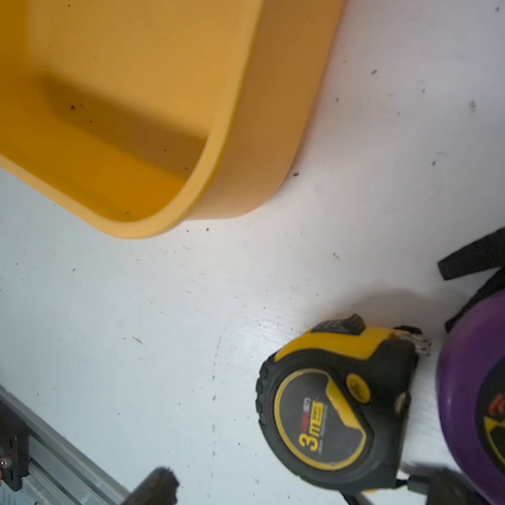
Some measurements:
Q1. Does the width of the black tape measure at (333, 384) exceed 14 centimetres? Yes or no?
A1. No.

